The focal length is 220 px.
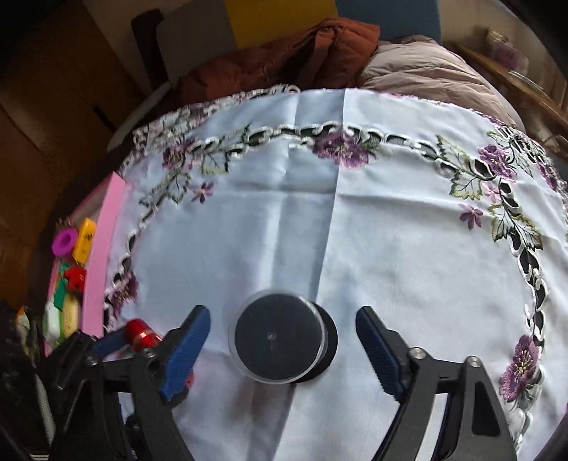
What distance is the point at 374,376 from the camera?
11.8 centimetres

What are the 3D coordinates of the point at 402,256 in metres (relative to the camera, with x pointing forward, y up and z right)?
(0.149, -0.006, 0.091)

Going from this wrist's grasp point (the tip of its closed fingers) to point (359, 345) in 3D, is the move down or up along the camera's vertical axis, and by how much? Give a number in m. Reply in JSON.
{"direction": "down", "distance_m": 0.029}

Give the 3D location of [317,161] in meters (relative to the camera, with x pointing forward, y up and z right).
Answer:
(0.204, 0.087, 0.035)

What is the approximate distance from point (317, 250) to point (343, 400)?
0.113 meters

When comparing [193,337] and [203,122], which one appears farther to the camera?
[203,122]

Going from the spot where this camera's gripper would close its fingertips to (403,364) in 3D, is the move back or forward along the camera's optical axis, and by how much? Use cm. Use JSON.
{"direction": "back", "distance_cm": 6.5}

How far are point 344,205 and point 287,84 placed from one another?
440 millimetres

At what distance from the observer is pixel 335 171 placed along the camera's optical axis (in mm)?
194

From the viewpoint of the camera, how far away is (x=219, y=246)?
0.186 m

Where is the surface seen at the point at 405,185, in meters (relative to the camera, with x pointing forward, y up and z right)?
(0.172, 0.058, 0.113)

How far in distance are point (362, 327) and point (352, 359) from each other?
0.134 ft

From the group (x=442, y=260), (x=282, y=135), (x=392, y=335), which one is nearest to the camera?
(x=392, y=335)

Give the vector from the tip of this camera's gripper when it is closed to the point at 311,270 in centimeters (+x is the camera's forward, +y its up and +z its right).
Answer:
(3.2, 2.0, 2.1)

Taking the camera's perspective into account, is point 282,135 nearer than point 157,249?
No

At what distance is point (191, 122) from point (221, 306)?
324 millimetres

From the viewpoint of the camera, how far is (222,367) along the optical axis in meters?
0.141

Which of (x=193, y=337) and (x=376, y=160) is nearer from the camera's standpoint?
(x=193, y=337)

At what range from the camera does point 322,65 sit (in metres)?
0.363

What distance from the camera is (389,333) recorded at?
84 mm

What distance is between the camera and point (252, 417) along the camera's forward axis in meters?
0.120

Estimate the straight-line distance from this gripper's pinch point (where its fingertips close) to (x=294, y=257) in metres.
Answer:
0.050

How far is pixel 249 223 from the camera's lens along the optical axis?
189mm

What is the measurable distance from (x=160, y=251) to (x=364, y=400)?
0.221 meters

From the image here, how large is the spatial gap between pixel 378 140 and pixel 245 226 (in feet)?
0.554

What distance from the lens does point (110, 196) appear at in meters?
0.243

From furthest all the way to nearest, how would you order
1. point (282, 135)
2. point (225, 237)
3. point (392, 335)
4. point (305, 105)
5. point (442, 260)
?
point (305, 105)
point (282, 135)
point (225, 237)
point (442, 260)
point (392, 335)
